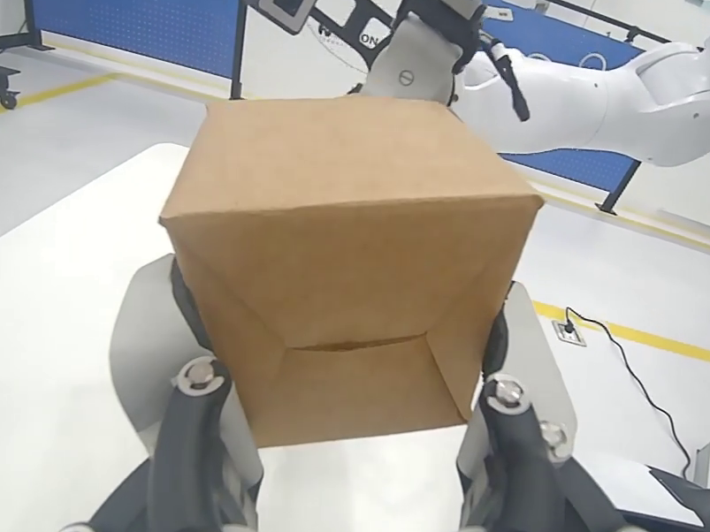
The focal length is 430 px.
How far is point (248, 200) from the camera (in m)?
0.087
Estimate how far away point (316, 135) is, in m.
0.114
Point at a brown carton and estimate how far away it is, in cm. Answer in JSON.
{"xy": [347, 212], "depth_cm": 8.8}
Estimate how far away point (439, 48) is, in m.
0.231
